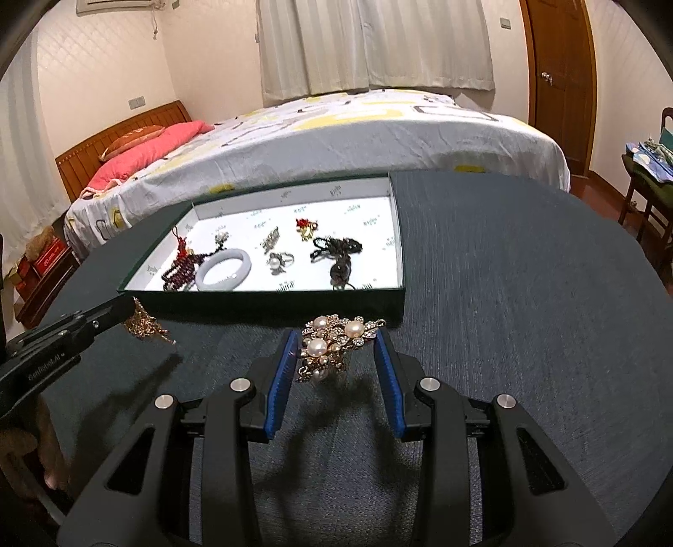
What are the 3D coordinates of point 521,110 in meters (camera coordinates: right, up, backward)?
(1.414, 1.233, -1.303)

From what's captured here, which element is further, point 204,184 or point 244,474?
point 204,184

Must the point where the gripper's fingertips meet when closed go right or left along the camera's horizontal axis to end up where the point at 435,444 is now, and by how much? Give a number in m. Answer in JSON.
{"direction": "right", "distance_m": 0.023}

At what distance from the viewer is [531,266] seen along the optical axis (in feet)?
0.690

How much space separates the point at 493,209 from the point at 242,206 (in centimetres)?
37.1

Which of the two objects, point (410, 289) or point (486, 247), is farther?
point (486, 247)

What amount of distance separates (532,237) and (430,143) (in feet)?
0.977

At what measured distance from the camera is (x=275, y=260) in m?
0.259

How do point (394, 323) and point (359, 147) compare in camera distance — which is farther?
point (359, 147)

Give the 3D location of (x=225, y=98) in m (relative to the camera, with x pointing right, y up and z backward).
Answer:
(-0.906, 1.422, -1.638)

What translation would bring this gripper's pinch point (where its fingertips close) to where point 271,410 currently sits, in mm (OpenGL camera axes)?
(-20, -4, 62)

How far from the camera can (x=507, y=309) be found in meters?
0.182

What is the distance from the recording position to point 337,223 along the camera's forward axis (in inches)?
12.19

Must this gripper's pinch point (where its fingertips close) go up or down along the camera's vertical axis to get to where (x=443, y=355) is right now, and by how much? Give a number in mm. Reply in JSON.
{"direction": "down", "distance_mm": 22}

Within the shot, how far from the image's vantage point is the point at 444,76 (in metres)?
1.254

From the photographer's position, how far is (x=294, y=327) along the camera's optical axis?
0.205m

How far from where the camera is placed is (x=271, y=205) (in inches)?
14.68

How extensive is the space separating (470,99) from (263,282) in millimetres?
1968

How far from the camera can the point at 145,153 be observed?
992 millimetres

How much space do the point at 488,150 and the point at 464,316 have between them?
0.427 m

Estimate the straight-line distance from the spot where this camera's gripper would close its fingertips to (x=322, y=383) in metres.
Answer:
0.055

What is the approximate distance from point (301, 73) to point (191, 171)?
1432 millimetres

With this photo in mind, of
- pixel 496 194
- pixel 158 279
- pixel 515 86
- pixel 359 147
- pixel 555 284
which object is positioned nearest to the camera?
pixel 555 284

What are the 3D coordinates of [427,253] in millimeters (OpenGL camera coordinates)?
(93, 19, -251)

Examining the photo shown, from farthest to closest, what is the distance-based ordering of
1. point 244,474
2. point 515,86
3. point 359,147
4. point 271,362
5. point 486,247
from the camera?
point 515,86
point 359,147
point 486,247
point 271,362
point 244,474

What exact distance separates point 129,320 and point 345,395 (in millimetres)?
166

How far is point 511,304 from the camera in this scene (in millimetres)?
184
